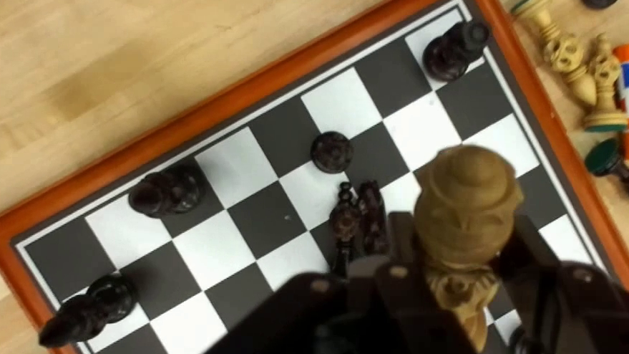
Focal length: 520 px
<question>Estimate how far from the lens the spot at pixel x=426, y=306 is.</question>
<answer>109 millimetres</answer>
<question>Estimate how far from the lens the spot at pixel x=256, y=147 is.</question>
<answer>347 millimetres</answer>
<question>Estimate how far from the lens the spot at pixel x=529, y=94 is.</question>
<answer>348 millimetres</answer>
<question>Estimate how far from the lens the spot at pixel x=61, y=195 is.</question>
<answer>351 millimetres</answer>
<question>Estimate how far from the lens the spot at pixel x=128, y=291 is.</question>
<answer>345 millimetres</answer>
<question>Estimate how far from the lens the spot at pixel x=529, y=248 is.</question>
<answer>139 millimetres</answer>
